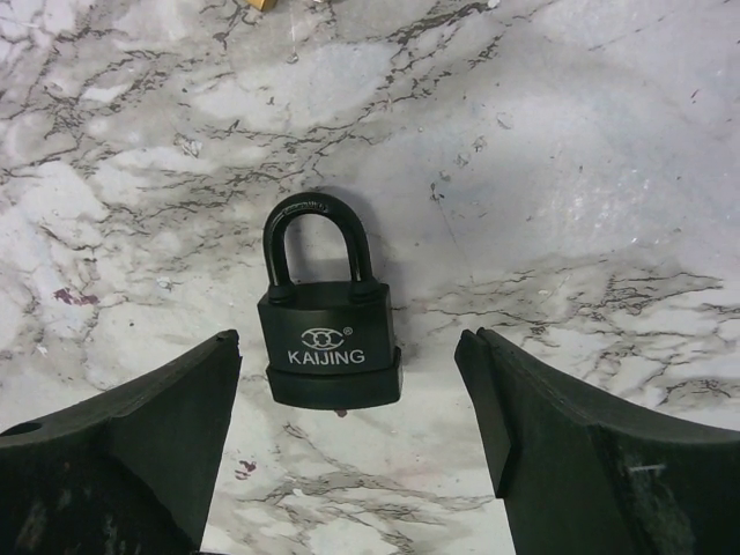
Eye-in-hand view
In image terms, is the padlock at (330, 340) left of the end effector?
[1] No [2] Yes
2
